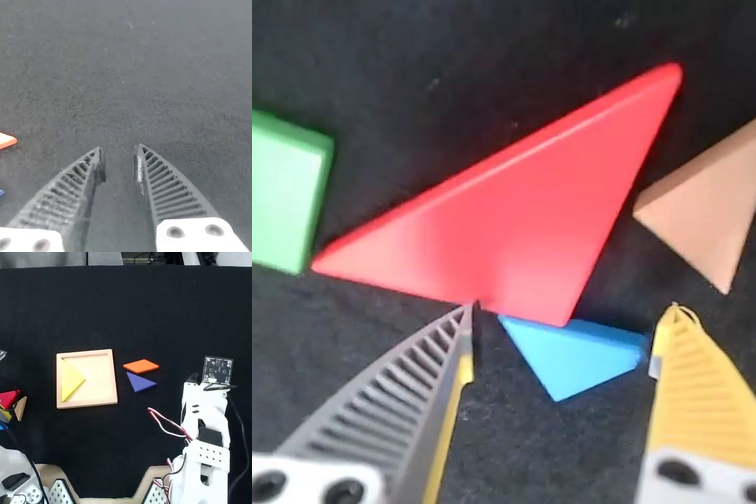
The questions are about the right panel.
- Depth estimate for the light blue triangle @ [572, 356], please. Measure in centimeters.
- 13.3 cm
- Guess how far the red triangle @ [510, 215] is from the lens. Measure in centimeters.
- 11.3 cm
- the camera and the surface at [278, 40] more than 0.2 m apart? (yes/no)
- No
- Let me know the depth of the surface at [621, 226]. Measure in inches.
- 4.9 in
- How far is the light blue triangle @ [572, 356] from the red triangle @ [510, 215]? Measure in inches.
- 1.8 in
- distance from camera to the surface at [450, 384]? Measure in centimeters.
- 10.6 cm
